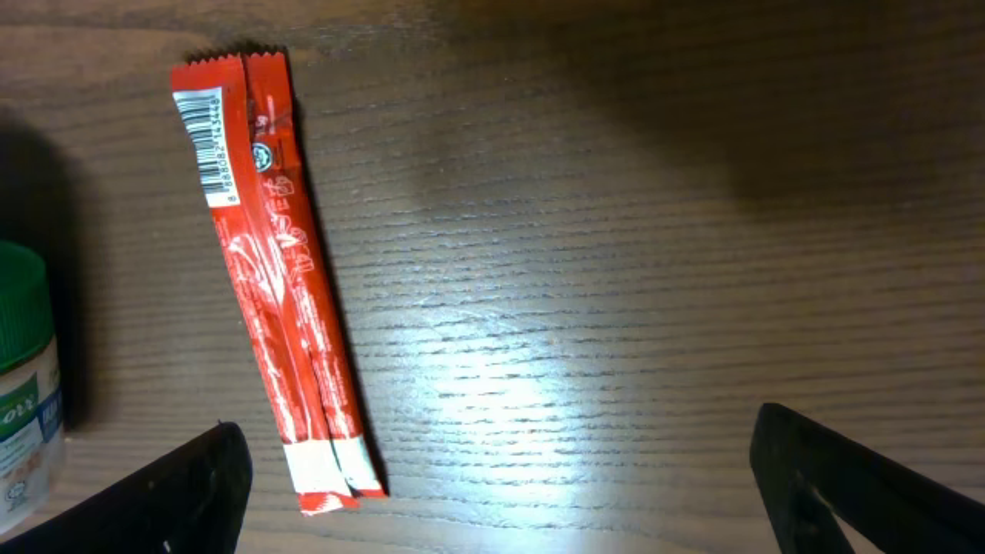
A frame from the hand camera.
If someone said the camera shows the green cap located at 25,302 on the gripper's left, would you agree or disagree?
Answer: agree
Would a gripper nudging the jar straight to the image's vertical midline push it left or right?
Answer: right
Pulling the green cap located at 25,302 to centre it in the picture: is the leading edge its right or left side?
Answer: right
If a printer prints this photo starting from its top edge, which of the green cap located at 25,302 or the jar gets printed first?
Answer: the green cap
